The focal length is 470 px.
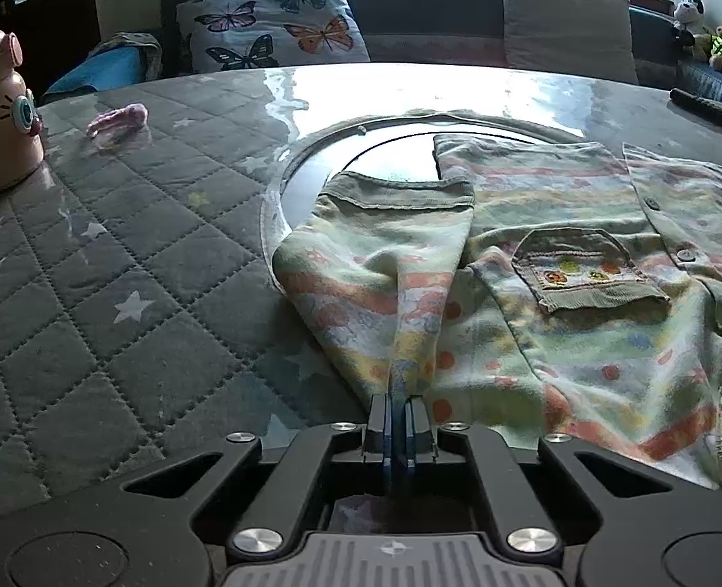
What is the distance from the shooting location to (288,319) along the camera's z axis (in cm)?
22.8

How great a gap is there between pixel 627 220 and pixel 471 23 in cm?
172.9

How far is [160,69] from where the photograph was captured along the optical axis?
144.7cm

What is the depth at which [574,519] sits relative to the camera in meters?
0.067

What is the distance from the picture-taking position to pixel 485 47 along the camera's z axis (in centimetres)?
168.6

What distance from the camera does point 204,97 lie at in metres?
0.488

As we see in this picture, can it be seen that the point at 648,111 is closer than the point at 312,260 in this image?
No

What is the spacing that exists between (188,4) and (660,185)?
1.713m

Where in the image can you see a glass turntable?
[385, 145]

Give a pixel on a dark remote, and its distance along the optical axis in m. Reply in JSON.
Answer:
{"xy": [715, 116], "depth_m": 0.516}

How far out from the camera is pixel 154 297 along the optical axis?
0.242 metres

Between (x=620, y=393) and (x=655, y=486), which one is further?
(x=620, y=393)

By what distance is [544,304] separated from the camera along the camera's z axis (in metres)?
0.230

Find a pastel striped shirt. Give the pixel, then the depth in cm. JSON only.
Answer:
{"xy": [614, 353], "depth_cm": 20.6}

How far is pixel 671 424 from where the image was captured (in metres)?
0.164

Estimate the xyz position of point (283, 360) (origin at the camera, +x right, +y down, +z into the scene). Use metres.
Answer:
(-0.035, 0.030, 0.210)

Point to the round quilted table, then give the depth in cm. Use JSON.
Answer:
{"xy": [76, 322], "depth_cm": 22.8}

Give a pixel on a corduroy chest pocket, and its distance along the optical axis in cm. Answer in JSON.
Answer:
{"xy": [587, 278], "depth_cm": 24.7}

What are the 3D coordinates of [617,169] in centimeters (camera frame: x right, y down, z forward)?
(22.0, -10.8, 35.5)

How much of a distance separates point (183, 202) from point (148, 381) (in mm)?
156

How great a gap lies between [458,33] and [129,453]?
192.9cm

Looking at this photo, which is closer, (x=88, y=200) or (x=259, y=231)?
(x=259, y=231)
